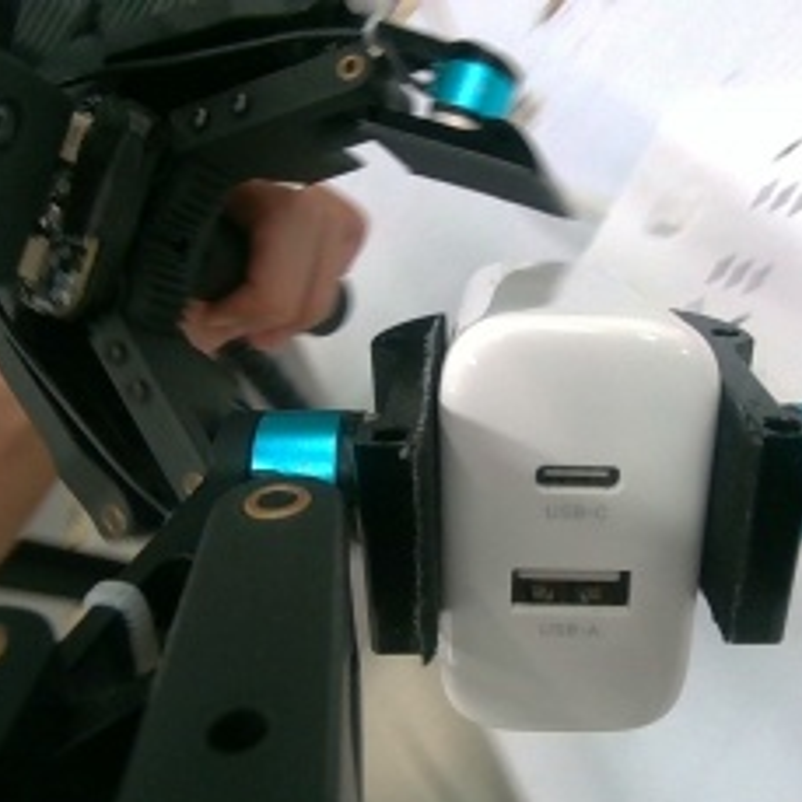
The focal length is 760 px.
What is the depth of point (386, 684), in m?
0.458
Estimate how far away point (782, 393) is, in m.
0.192
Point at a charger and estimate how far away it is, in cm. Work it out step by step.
Pixel: (579, 401)
Edges: (443, 488), (701, 516)
Size in the image = √((701 - 443)² + (516 - 488)²) = 260 px
Real size ≈ 3.1 cm
Depth = focal length · real size / size in the image = 760 · 3.1 / 260 = 9.1 cm
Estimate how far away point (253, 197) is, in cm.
20.3
